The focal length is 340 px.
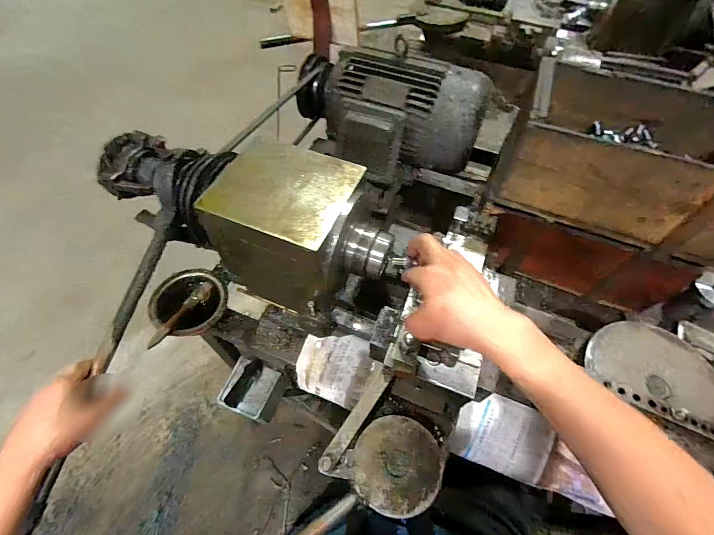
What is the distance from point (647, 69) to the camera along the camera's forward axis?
76.5cm

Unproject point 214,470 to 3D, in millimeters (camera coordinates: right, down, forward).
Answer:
(-465, 662, 1125)

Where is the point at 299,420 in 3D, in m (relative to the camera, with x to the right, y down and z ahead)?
(-0.206, 0.542, 1.226)

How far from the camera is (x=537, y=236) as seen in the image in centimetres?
66.2

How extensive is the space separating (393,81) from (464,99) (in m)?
0.134

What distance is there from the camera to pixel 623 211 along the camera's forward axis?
524 mm

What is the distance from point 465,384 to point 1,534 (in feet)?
1.457

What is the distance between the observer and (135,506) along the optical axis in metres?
1.079

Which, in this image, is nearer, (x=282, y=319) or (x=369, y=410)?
(x=369, y=410)

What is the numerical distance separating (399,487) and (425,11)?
138.7 cm

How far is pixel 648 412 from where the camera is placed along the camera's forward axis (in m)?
0.447

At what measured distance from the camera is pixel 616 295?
65.5cm

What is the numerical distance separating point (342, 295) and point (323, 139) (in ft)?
1.230

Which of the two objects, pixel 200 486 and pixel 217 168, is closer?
pixel 217 168

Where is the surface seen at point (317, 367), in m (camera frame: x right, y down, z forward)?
(-0.071, 0.178, 0.612)

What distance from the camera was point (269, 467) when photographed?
116.3 centimetres

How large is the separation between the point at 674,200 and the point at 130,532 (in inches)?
60.84

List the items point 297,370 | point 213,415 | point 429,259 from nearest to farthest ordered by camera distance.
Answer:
point 429,259
point 297,370
point 213,415

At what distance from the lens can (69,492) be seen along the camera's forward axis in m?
1.075

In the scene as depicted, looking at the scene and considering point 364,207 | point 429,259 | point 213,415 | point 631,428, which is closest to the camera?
point 631,428

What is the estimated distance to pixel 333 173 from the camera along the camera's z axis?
463 mm

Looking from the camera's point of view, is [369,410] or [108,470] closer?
[369,410]

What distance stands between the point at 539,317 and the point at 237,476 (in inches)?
42.90
